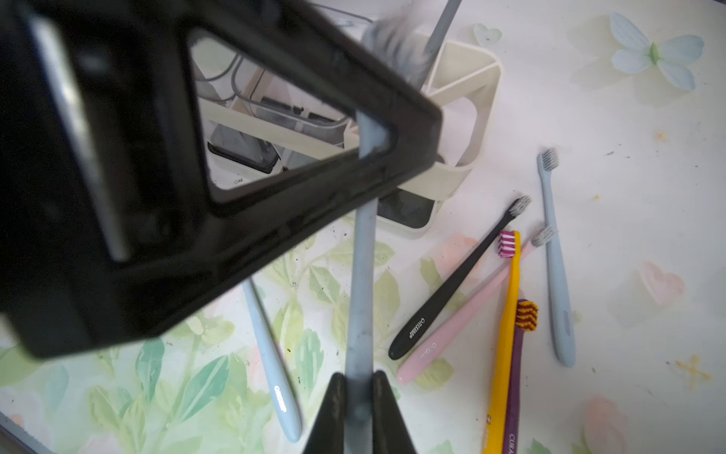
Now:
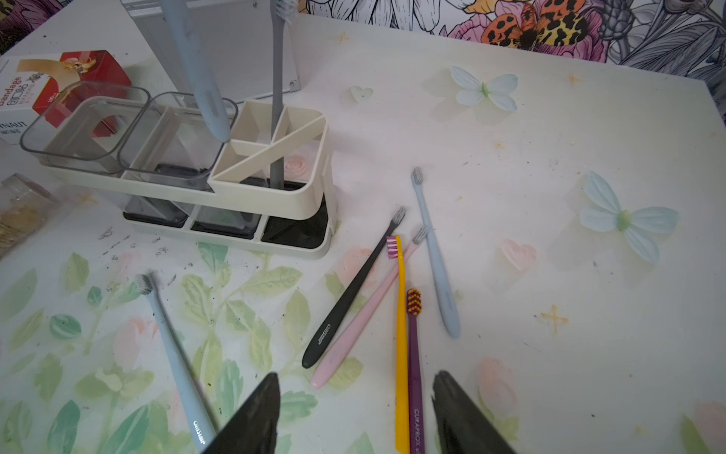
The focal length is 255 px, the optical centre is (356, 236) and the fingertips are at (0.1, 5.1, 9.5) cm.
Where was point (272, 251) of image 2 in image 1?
[363, 219]
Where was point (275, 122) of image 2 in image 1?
[431, 60]
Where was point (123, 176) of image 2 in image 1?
[232, 106]
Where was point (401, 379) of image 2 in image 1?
[498, 398]
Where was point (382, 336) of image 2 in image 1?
[479, 344]
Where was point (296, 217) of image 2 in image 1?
[431, 198]
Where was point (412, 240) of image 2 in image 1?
[530, 240]
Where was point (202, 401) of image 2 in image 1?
[282, 365]
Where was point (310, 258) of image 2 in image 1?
[405, 236]
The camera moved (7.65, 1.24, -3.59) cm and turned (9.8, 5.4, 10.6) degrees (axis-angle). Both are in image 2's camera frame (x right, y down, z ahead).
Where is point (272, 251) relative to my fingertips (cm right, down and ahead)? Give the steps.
Match in image 1: (363, 219)
Lens distortion: small
Without the rotation = (363, 219) rotated by (-9.8, -5.4, -10.6) degrees = (340, 264)
Disparity in x = 340 − 272 = 68 px
Pixels from centre = 340 − 356 = -16 px
Depth = (focal length × move right − pixels from centre × move ahead) ÷ disparity = (255 × 7.65 − (-16) × (-3.59)) ÷ 68 = (1950.75 − 57.44) ÷ 68 = 1893.31 ÷ 68 = 27.8 cm
Right of the camera = (x − centre x) × depth ÷ focal length = (272 − 356) × 27.8 ÷ 255 = -9.2 cm
Down from the camera = (y − centre y) × depth ÷ focal length = (251 − 236) × 27.8 ÷ 255 = 1.6 cm
Offset = (right, down, depth) − fingertips = (-9.2, 1.6, 27.8) − (0.1, 5.1, 9.5) = (-9.3, -3.5, 18.3) cm
Is that point where the fingertips would close? no
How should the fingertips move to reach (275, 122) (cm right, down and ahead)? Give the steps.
Match in image 1: (431, 60)
Lens distortion: small
Without the rotation = (431, 60) rotated by (-9.8, -5.4, -10.6) degrees = (374, 113)
Disparity in x = 374 − 275 = 99 px
Pixels from centre = 374 − 356 = 18 px
Depth = (focal length × move right − pixels from centre × move ahead) ÷ disparity = (255 × 7.65 − 18 × (-3.59)) ÷ 99 = (1950.75 − (-64.62)) ÷ 99 = 2015.37 ÷ 99 = 20.4 cm
Right of the camera ≈ -6.4 cm
Down from the camera ≈ -8.6 cm
Offset = (right, down, depth) − fingertips = (-6.4, -8.6, 20.4) − (0.1, 5.1, 9.5) = (-6.5, -13.7, 10.9) cm
Is that point where the fingertips would close? no
